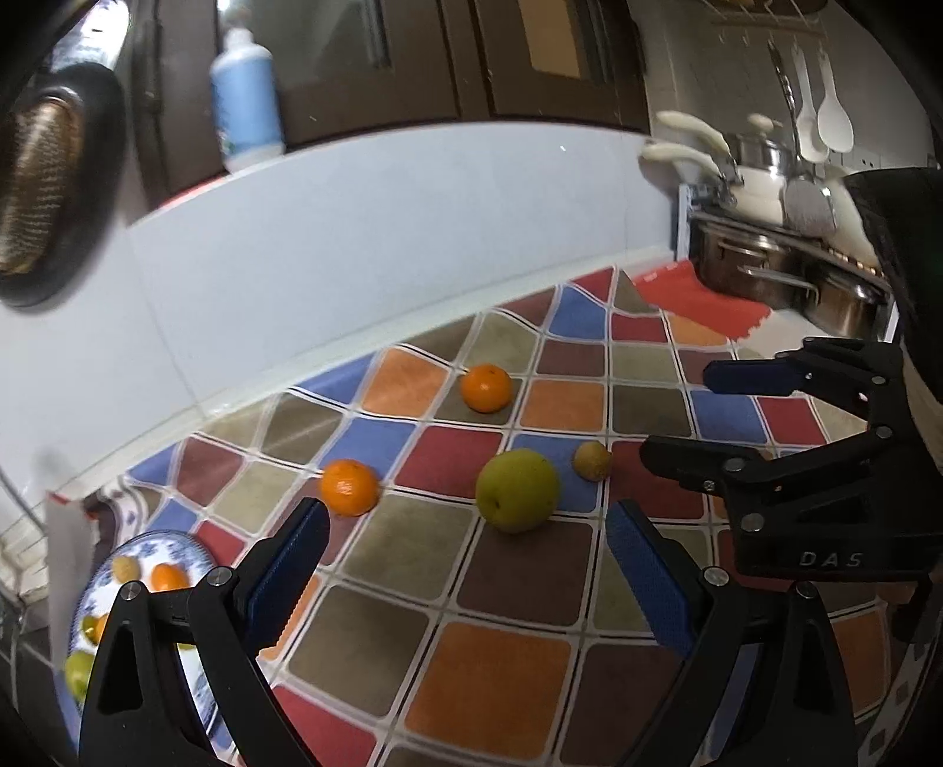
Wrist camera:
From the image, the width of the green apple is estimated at 5 centimetres.
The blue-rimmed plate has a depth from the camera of 20 centimetres.
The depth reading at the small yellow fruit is 23 centimetres.
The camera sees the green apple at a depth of 20 centimetres.
